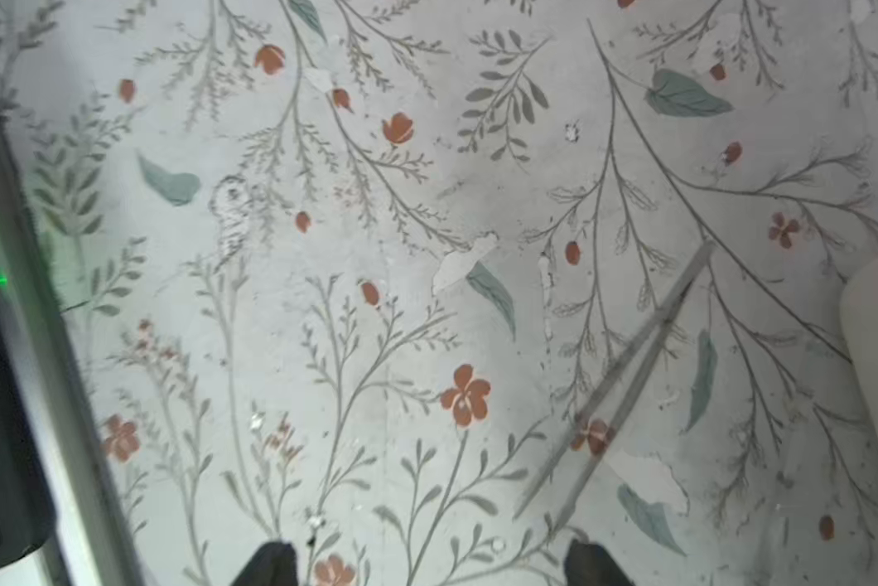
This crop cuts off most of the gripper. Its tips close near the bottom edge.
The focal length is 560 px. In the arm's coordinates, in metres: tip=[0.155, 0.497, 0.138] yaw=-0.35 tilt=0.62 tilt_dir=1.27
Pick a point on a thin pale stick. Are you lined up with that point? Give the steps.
Thin pale stick: pixel (645, 367)
Going straight down, the gripper lands at: (435, 452)
Gap right in the image ≈ 0.078 m
Gap up in the image ≈ 0.028 m
Image right, in the arm's axes = (cos(yaw), sin(yaw)) = (cos(-0.35), sin(-0.35)) = (0.939, -0.343)
Image up, in the arm's axes = (-sin(yaw), cos(yaw)) = (0.343, 0.939)
Move = gap right · image right + gap up · image up = 0.078 · (0.939, -0.343) + 0.028 · (0.343, 0.939) = (0.083, 0.000) m
Goal = tip + move = (0.155, 0.497) + (0.083, 0.000) = (0.238, 0.497) m
Length of the move = √(0.083² + 0.000²) = 0.083 m
Lined up (within 0.02 m)? 0.083 ≥ 0.02, so no
